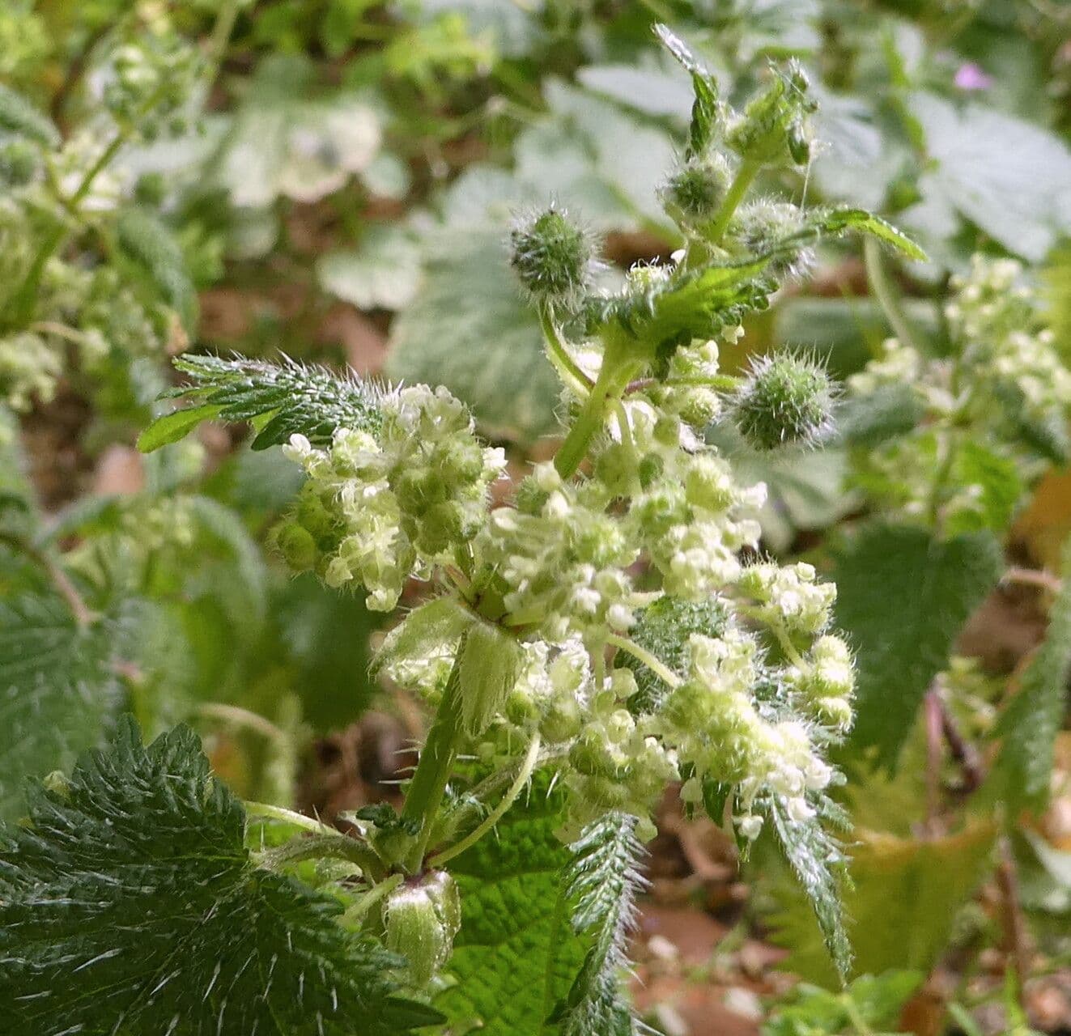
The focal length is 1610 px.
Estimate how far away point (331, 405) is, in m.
0.144
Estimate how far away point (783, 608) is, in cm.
13.5
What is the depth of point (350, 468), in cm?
13.3
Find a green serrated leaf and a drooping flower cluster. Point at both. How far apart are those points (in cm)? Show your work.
Green serrated leaf: pixel (267, 401), depth ≈ 14.1 cm
Drooping flower cluster: pixel (390, 495), depth ≈ 13.3 cm
Difference in the image plane ≈ 1.4 cm
Depth difference = 14.1 − 13.3 = 0.8 cm
Straight-line distance = √(difference in the image plane² + depth difference²) = √(1.4² + 0.8²) = 1.6 cm
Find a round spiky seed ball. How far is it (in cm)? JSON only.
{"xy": [784, 403], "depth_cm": 13.3}
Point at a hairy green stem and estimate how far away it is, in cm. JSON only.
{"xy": [434, 764], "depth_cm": 14.1}
